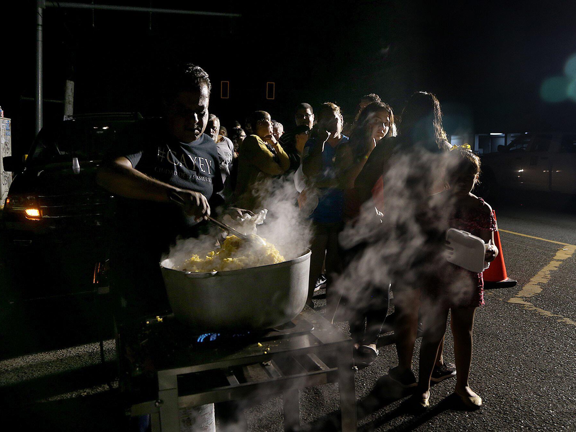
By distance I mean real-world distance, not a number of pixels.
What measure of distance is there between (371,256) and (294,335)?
1.91 m

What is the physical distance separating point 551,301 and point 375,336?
8.24ft

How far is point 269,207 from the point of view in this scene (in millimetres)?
3939

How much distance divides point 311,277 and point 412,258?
142 cm

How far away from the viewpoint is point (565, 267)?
6.55 meters

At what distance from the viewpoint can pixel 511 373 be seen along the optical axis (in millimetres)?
3481

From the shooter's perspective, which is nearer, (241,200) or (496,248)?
(496,248)

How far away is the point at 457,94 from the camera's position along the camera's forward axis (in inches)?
1123

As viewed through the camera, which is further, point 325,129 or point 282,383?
point 325,129

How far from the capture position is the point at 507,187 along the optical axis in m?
14.6

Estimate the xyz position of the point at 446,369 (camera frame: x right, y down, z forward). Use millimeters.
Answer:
(1178, 1143, 3468)

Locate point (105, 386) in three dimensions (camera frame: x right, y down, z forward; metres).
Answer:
(-1.34, 1.25, 3.40)

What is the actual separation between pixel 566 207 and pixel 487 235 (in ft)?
38.7

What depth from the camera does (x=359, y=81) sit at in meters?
29.8

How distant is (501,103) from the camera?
27.5 metres

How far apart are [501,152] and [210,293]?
48.7 feet

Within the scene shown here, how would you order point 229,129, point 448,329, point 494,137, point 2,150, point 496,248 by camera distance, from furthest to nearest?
point 229,129 > point 494,137 > point 2,150 > point 448,329 > point 496,248

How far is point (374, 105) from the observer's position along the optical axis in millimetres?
3791

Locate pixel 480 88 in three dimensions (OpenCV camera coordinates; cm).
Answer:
(1156, -770, 2815)

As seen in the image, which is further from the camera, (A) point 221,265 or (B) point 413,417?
(B) point 413,417

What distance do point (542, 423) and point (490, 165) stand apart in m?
13.6

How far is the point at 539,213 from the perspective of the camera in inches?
464

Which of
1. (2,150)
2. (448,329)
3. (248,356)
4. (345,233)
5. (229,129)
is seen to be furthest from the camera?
(229,129)
